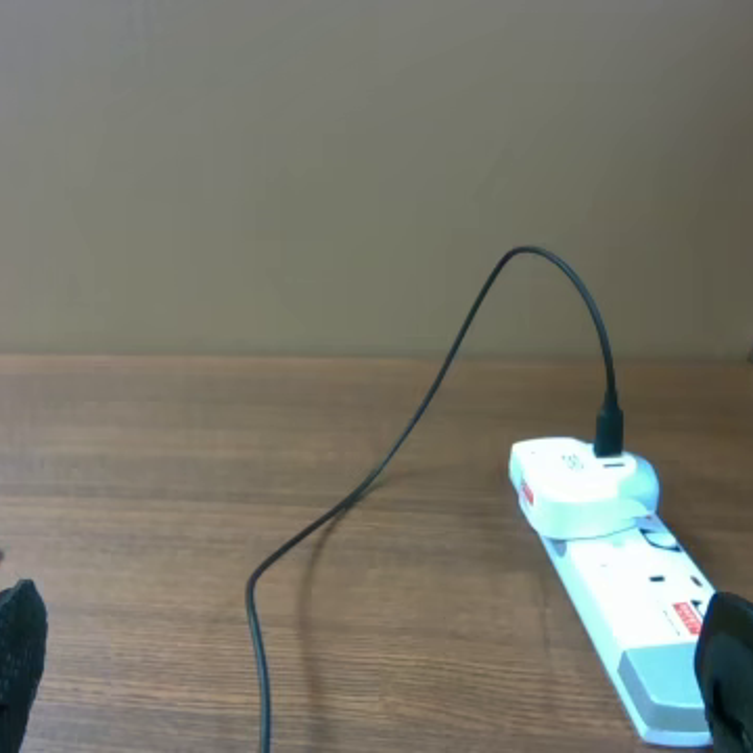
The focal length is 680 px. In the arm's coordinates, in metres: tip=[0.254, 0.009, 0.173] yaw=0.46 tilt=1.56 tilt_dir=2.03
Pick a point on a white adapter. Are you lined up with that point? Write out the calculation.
White adapter: at (588, 480)
Spot straight below the gripper: below the picture
Offset right in the picture ≈ 0.111 m
Offset up in the picture ≈ 0.229 m
Picture right, in the arm's axes = (cos(yaw), sin(yaw)) = (cos(0.46), sin(0.46)) = (0.896, 0.444)
Picture up, in the arm's axes = (-sin(yaw), cos(yaw)) = (-0.444, 0.896)
Move = offset right × picture right + offset up × picture up = 0.111 × (0.896, 0.444) + 0.229 × (-0.444, 0.896) = (-0.002, 0.254) m
Target = tip + move = (0.254, 0.009) + (-0.002, 0.254) = (0.252, 0.263) m
Distance to move = √((-0.002)² + 0.254²) = 0.254 m
Lined up (within 0.02 m)? 0.254 ≥ 0.02, so no
